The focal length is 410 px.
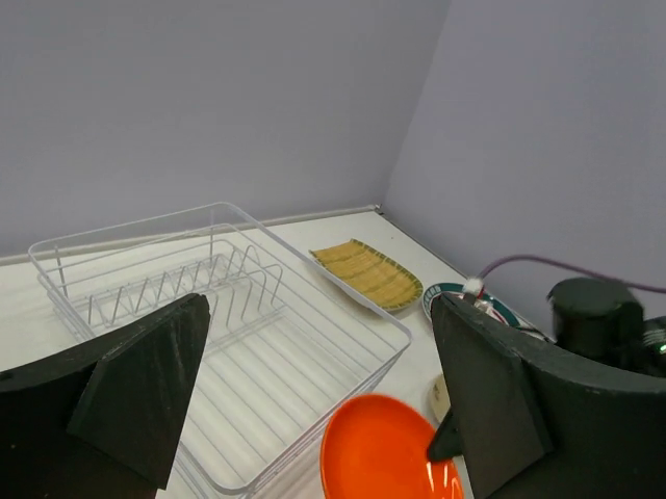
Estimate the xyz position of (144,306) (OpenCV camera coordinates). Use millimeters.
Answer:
(-290, 77, 613)

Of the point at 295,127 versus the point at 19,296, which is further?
the point at 295,127

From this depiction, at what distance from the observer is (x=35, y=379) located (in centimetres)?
7.1

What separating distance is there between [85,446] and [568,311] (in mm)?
400

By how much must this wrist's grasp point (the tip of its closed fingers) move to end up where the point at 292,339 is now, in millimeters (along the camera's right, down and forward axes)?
(-61, 114, 482)

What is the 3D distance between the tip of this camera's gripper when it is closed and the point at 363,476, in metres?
0.31

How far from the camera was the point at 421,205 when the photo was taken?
1062mm

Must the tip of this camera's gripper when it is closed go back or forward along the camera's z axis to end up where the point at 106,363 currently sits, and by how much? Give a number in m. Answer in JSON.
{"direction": "back", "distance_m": 0.065}

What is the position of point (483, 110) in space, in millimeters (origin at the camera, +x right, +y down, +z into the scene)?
(322, -316, 884)

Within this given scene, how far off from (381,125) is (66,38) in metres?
0.64

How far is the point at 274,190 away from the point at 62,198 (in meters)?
0.39

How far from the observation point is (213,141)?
2.405ft

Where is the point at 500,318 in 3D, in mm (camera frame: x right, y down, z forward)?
(324, 125, 800)

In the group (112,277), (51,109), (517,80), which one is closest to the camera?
(51,109)

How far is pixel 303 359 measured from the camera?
1.980ft

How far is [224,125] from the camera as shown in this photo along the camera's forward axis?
2.384 feet

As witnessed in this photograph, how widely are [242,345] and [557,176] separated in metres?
0.67

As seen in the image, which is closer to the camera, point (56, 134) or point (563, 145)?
point (56, 134)

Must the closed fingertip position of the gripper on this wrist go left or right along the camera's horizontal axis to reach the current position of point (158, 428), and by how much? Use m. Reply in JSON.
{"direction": "left", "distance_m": 0.042}

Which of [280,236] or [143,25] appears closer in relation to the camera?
[143,25]

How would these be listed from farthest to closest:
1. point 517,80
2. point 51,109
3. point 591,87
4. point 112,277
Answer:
point 517,80 → point 591,87 → point 112,277 → point 51,109

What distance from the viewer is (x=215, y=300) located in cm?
65.4

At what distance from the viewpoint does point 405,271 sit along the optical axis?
818mm

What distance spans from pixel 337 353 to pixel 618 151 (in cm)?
60.4

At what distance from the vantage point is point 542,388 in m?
0.07

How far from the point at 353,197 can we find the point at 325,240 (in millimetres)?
206

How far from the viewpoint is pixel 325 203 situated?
3.331 ft
